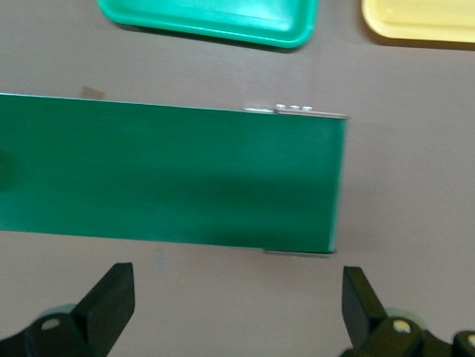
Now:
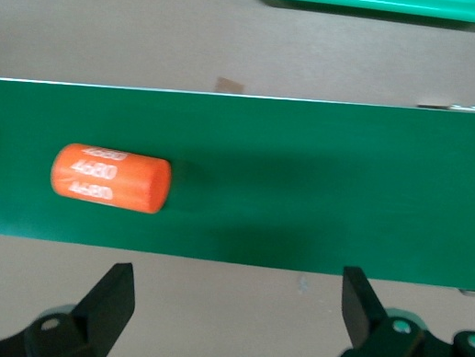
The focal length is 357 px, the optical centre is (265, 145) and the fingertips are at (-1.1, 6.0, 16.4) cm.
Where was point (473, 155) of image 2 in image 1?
[264, 145]
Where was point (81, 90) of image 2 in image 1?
out of view
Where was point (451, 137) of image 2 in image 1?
[247, 131]
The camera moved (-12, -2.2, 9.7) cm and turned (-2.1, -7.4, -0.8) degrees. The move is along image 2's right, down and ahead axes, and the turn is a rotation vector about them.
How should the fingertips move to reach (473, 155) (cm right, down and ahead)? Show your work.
Match in image 1: (264, 145)
Lens distortion: small
Corrected for the turn = (264, 145) rotated by (2.1, 7.4, 0.8) degrees = (310, 132)
Disparity in x = 310 - 473 = -163 px
Pixels from centre = 310 - 265 = 45 px
Depth = (focal length * move right - pixels from centre * move ahead) / disparity = (357 * (-12) - 45 * 9.7) / (-163) = (-4284 - 436.5) / (-163) = -4720.5 / (-163) = 29.0 cm
Right of the camera: about 17.1 cm
Down from the camera: about 0.9 cm
From the fingertips = (right, down, depth) - fingertips = (17.1, 0.9, 29.0) - (-1.1, 6.0, 16.4) = (18.2, -5.1, 12.6) cm
Is that point where the fingertips would close? no
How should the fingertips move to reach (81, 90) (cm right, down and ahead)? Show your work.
Match in image 1: out of view, so can't triangulate
Depth: about 31.0 cm
Right of the camera = (x - centre x) * depth / focal length = (81 - 265) * 31.0 / 357 = -16.0 cm
Down from the camera = (y - centre y) * depth / focal length = (90 - 145) * 31.0 / 357 = -4.8 cm
From the fingertips = (right, down, depth) - fingertips = (-16.0, -4.8, 31.0) - (-1.1, 6.0, 16.4) = (-14.9, -10.8, 14.6) cm
Is that point where the fingertips would close? no
